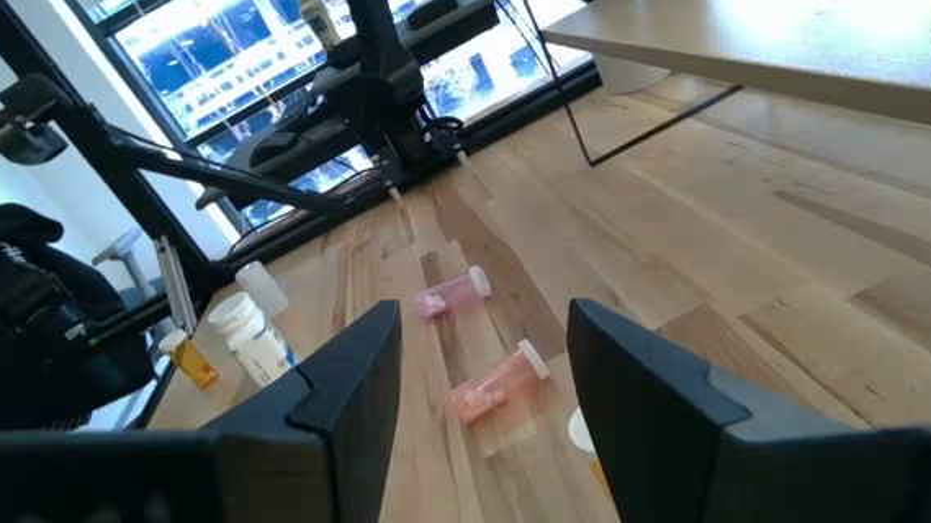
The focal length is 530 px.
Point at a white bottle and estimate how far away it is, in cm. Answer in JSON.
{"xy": [241, 324], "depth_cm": 44.2}
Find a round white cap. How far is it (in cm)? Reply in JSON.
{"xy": [175, 337], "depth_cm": 52.2}
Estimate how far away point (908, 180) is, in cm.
32.9
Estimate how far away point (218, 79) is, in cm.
251.1
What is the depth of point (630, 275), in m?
0.377
